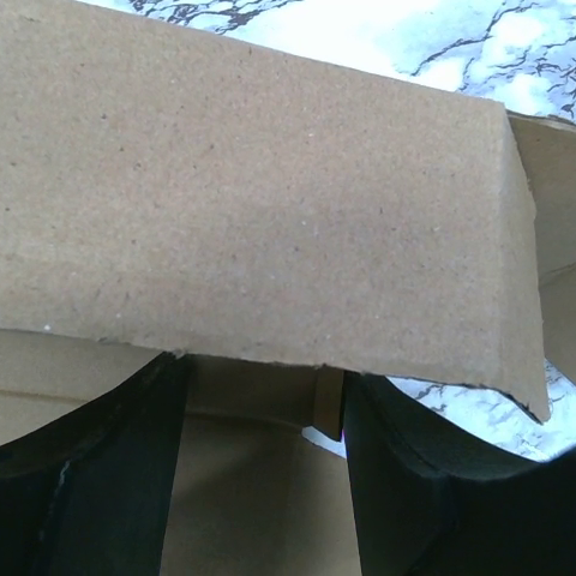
[request] Is 0.1 meters more than the distance from the fingertips to the box located at (93,186)?
[reply] Yes.
